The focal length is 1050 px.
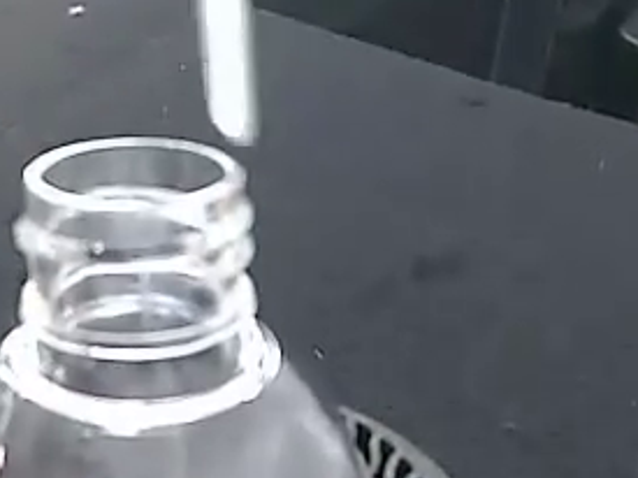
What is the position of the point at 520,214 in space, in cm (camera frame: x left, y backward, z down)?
(-7.0, -38.1, -0.8)

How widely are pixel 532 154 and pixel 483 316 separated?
0.101 m

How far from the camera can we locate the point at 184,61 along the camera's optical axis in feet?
1.489

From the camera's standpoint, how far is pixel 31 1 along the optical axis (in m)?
0.486

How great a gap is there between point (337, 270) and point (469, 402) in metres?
0.065

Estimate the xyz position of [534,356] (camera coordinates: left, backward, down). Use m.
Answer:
(-0.064, -0.323, 0.035)

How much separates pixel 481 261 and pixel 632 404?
0.229 ft

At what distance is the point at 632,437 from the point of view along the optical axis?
30.2cm

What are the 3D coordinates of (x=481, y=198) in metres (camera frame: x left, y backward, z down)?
(-0.057, -0.386, -0.014)

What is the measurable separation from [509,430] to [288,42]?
0.752 ft

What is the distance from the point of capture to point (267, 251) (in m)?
0.348

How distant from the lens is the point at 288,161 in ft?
1.290

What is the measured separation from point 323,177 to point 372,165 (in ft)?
0.069

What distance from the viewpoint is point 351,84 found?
1.459ft

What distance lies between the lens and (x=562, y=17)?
67.8cm

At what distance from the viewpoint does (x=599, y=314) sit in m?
0.341

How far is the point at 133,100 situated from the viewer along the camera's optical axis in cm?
42.3
